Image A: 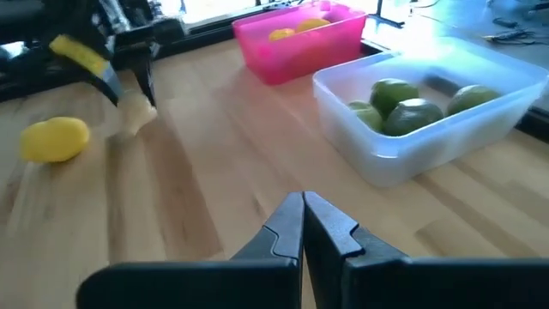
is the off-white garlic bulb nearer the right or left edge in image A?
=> Left
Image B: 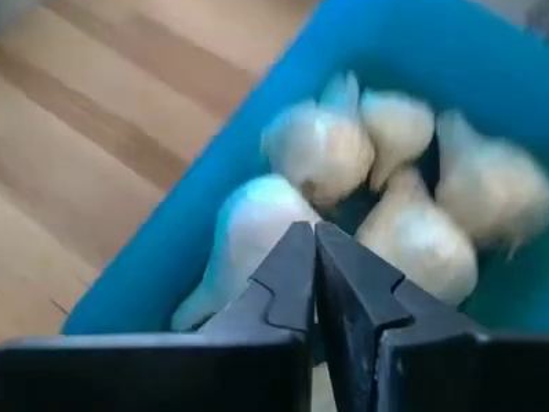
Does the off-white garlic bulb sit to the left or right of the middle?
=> Right
